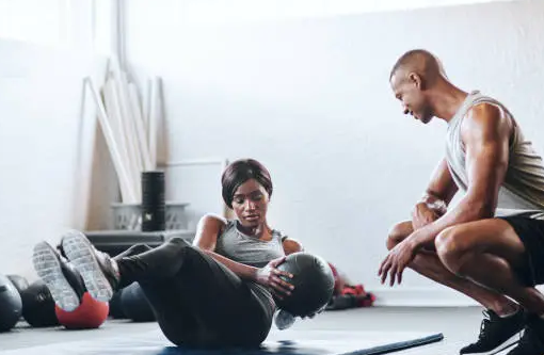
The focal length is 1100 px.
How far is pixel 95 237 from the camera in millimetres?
7293

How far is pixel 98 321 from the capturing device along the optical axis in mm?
5906

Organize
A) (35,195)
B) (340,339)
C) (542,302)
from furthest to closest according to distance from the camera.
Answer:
(35,195)
(340,339)
(542,302)

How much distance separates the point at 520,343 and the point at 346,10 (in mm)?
4388

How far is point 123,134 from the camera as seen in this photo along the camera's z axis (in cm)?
789

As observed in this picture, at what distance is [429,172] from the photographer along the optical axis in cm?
739

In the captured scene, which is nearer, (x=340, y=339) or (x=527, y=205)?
(x=527, y=205)

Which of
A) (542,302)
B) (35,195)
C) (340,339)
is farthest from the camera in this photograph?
(35,195)

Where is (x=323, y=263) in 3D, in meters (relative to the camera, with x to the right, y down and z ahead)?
(0.18, 0.30, 3.88)

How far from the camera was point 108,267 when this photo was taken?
131 inches

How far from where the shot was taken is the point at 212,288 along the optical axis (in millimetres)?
3758

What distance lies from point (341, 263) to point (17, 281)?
7.76ft

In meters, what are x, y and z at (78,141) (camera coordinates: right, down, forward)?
(-1.35, -0.25, 7.68)

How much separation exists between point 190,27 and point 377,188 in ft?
6.03

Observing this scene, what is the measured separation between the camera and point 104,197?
7959 millimetres

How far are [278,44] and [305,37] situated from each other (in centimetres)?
21

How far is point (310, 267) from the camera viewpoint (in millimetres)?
3811

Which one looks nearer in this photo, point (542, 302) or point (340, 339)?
point (542, 302)

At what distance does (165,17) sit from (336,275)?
7.79 feet

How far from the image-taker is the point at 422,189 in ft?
24.3

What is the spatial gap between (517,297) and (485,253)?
227mm

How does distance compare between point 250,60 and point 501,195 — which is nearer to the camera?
point 501,195

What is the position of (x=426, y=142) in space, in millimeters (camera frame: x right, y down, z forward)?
(1034, -236, 7391)
